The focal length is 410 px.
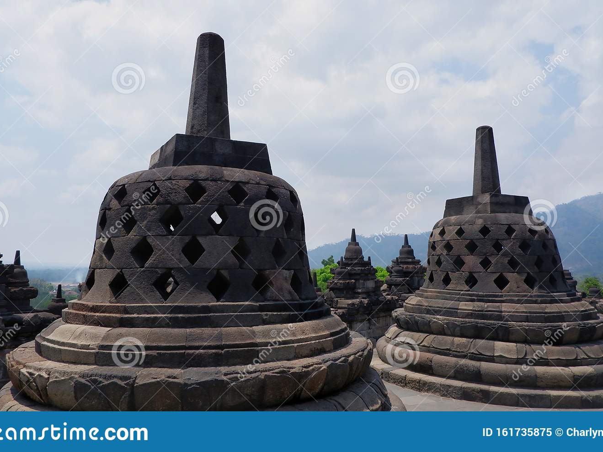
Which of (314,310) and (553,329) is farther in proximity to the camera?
(553,329)

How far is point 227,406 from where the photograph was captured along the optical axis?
321cm

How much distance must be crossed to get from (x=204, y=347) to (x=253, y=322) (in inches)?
20.2

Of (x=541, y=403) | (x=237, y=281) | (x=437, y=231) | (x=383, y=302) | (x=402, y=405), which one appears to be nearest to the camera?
(x=237, y=281)

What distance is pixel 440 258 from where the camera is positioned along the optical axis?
29.4 feet

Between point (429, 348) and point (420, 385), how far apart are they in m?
0.77

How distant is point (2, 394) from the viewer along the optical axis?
3.79m

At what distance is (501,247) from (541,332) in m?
1.72

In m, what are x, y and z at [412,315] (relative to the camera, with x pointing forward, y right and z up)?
(8.60, 2.28, -1.85)

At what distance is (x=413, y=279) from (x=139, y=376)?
68.8 feet

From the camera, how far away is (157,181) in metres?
4.00

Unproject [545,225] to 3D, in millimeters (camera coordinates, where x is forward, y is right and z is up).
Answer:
(8644, 4996, 17)

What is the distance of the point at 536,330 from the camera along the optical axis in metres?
7.28

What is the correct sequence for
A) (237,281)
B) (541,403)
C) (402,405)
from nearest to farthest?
(237,281)
(402,405)
(541,403)

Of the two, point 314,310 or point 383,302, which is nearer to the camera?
point 314,310

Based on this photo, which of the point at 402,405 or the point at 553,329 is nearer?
the point at 402,405

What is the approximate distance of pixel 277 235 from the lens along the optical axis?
14.0 feet

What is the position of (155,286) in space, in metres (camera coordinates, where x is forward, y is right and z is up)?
(3.76, -1.35, -0.56)

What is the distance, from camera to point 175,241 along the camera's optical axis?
151 inches

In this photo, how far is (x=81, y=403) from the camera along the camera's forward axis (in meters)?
3.14

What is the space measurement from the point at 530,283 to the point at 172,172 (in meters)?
7.11

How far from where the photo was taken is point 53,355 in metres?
3.57

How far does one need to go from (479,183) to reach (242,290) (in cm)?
703
